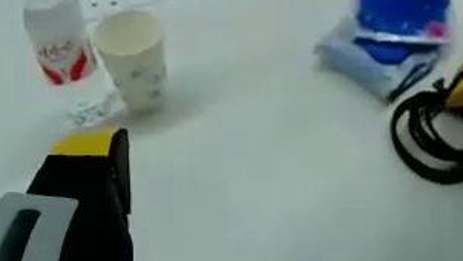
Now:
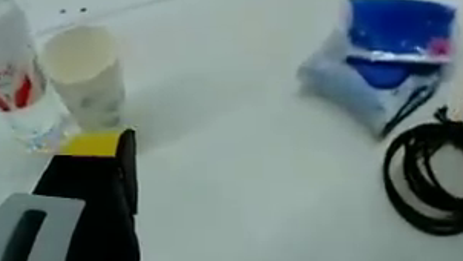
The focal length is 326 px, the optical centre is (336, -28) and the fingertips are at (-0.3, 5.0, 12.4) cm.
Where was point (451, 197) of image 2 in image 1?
[452, 149]
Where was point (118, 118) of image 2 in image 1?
[158, 92]
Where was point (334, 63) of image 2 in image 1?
[345, 43]
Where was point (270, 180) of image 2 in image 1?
[293, 140]
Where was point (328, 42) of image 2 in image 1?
[339, 25]
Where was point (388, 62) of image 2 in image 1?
[392, 42]
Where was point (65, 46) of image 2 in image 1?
[114, 27]
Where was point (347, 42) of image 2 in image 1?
[355, 25]
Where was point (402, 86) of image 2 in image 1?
[404, 63]
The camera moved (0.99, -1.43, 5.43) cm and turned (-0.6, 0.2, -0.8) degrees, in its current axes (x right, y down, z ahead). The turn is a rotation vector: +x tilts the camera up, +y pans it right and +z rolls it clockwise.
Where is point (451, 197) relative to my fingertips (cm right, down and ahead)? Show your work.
In image 1: (452, 149)
Lens distortion: too large to triangulate
Depth ≈ 20.1 cm
Right of the camera ≈ 9.1 cm
Down from the camera ≈ 17.8 cm
Offset = (right, down, depth) − fingertips = (9.1, 17.8, 20.1) − (-0.3, 5.0, 12.4) = (9.4, 12.8, 7.7) cm
Between the fingers? no
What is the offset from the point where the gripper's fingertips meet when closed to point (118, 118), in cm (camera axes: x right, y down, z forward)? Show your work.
In image 1: (158, 92)
Lens distortion: too large to triangulate
Depth ≈ 21.8 cm
Right of the camera ≈ -19.2 cm
Down from the camera ≈ 12.9 cm
Offset = (right, down, depth) − fingertips = (-19.2, 12.9, 21.8) − (-0.3, 5.0, 12.4) = (-18.9, 7.9, 9.4) cm
Between the fingers? no
